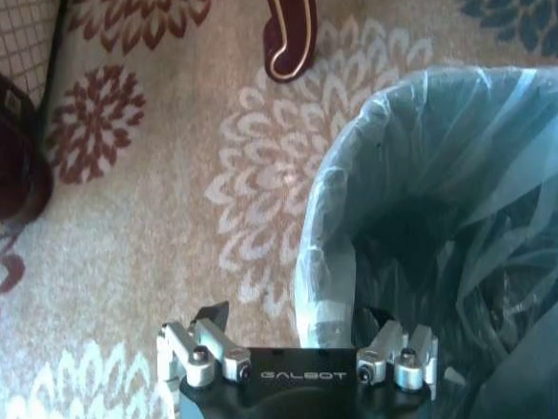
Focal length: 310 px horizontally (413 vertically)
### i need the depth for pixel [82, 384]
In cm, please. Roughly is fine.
Estimated at 48 centimeters.

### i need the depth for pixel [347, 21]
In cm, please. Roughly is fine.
Estimated at 60 centimeters.

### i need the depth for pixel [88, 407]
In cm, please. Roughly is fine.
Estimated at 46 centimeters.

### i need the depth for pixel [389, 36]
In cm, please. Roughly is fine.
Estimated at 56 centimeters.

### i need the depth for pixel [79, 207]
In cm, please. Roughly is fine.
Estimated at 59 centimeters.

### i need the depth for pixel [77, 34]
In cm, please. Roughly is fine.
Estimated at 79 centimeters.

